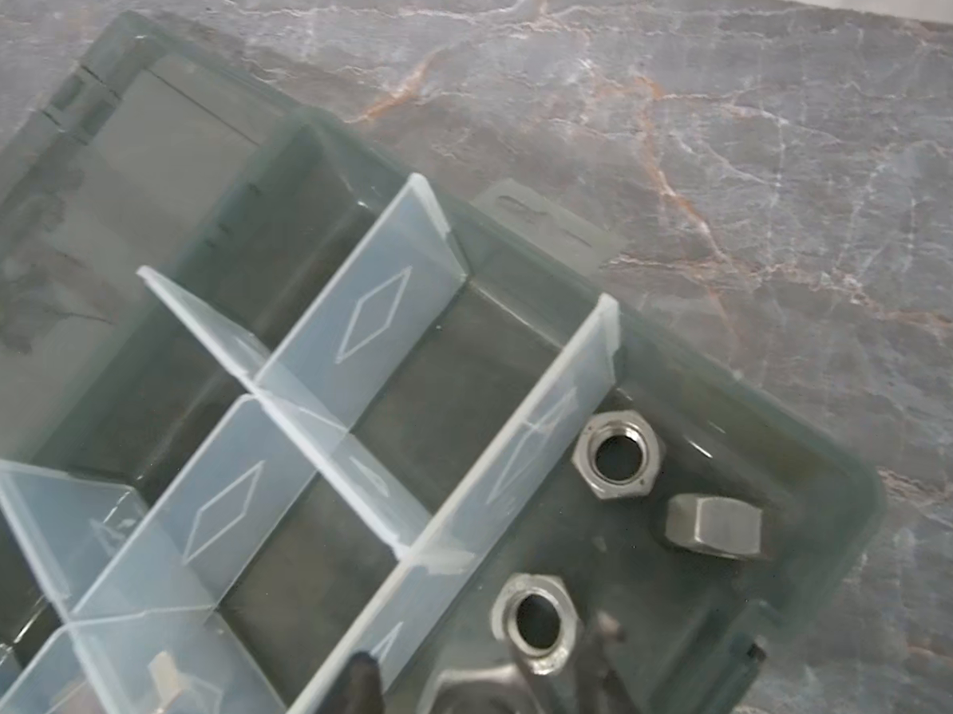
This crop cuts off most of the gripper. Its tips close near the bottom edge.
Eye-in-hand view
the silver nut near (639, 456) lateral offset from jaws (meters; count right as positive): +0.052
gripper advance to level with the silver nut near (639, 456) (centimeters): 7.5
